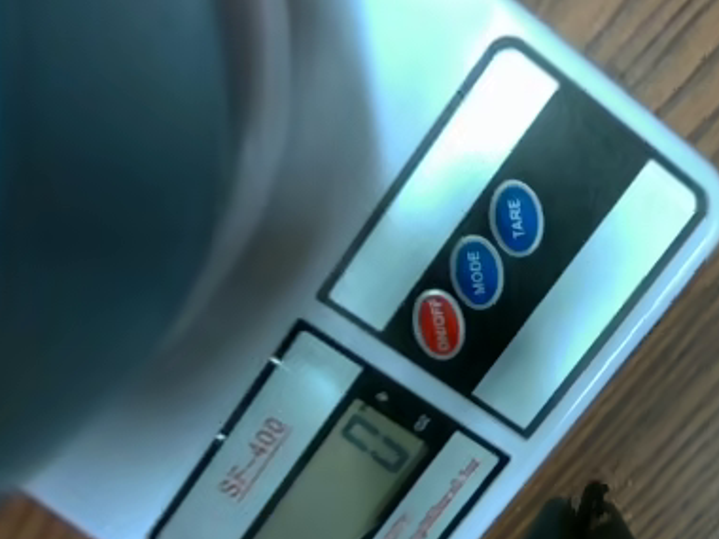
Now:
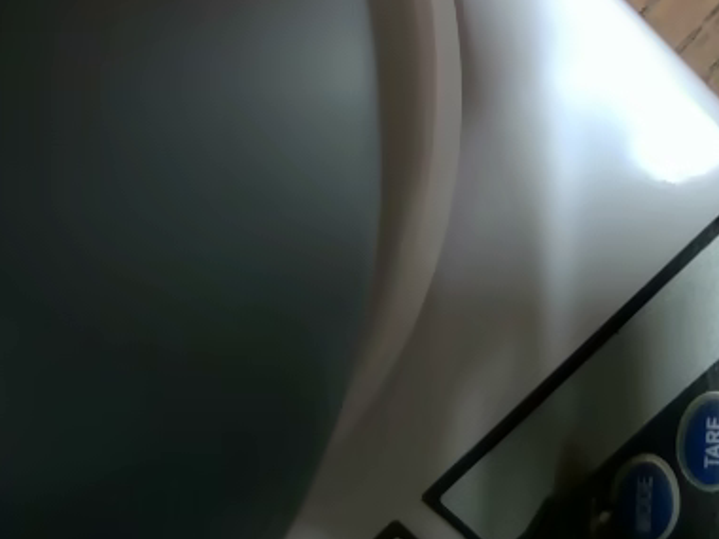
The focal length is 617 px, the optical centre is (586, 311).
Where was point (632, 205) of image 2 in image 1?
[425, 52]
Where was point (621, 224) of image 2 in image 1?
[419, 67]
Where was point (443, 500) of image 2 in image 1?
[331, 296]
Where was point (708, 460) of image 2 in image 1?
[516, 233]
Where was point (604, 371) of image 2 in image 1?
[428, 178]
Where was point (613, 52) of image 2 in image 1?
out of view
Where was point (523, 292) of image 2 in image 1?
[359, 128]
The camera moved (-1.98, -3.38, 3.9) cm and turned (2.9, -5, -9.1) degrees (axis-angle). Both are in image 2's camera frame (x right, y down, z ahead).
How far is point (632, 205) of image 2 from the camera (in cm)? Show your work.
Match in image 1: (425, 52)
Lens distortion: small
Corrected for the turn = (425, 52) rotated by (-2.9, 5, 9.1) degrees = (522, 75)
Shift in y = 75 - 205 = -130 px
Pixels from centre = 75 - 311 = -236 px
Depth = (focal length * move down - pixels from centre * move ahead) / shift = (617 * (-3.38) - (-236) * 3.9) / (-130) = (-2085.46 - (-920.4)) / (-130) = -1165.06 / (-130) = 9.0 cm
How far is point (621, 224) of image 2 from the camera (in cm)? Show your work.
Match in image 1: (419, 67)
Lens distortion: small
Corrected for the turn = (419, 67) rotated by (-2.9, 5, 9.1) degrees = (514, 88)
Shift in y = 88 - 224 = -136 px
Pixels from centre = 88 - 311 = -223 px
Depth = (focal length * move down - pixels from centre * move ahead) / shift = (617 * (-3.38) - (-223) * 3.9) / (-136) = (-2085.46 - (-869.7)) / (-136) = -1215.76 / (-136) = 8.9 cm
